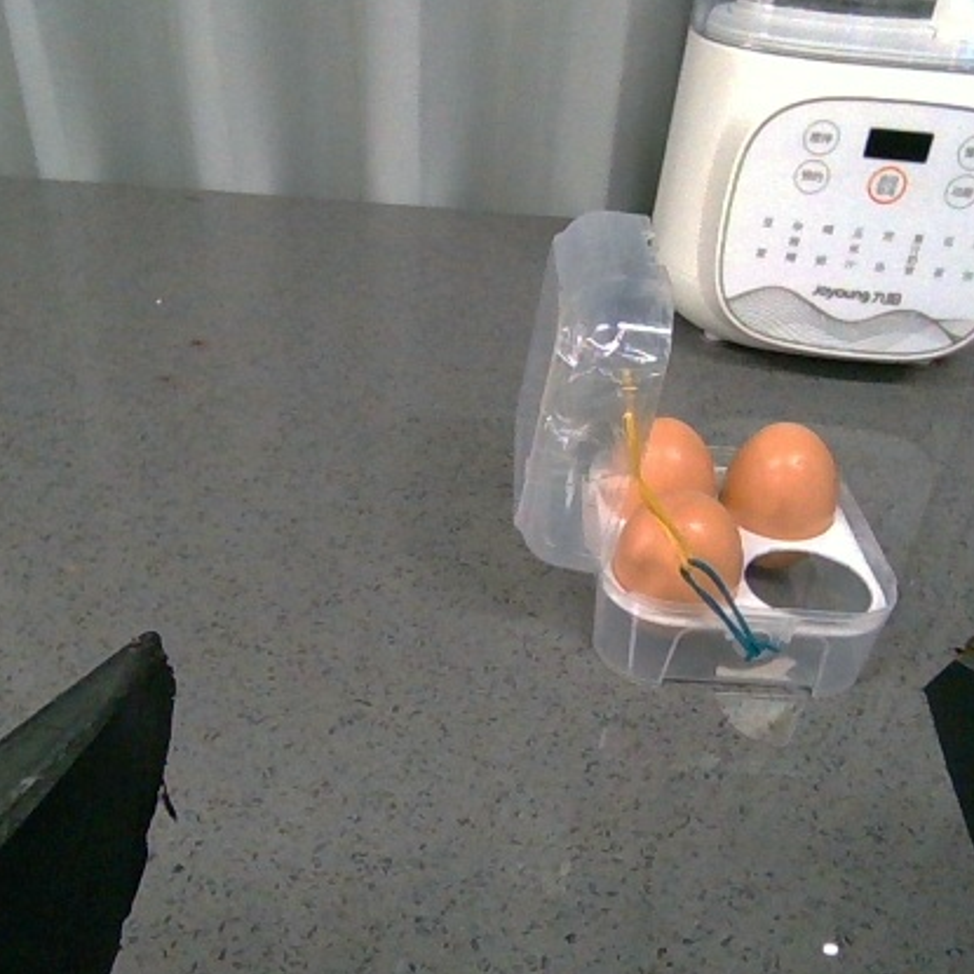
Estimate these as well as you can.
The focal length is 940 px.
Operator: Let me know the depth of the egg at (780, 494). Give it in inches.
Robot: 13.3 in
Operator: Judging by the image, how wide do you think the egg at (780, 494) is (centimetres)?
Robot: 4.0 cm
